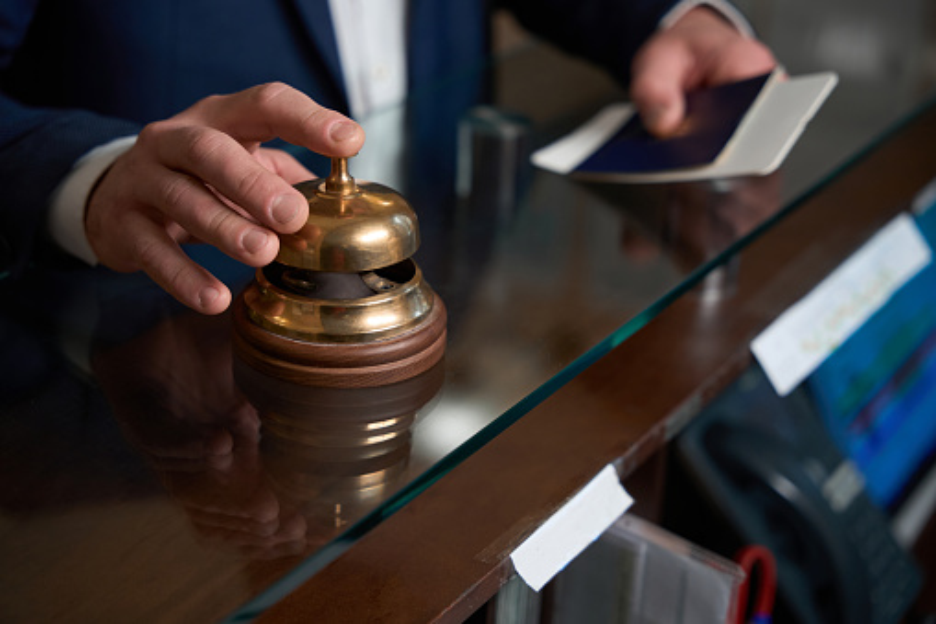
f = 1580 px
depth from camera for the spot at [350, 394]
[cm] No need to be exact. ~75cm
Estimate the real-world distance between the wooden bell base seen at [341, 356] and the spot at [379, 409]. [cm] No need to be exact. ~3cm
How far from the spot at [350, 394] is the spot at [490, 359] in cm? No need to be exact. ~8cm
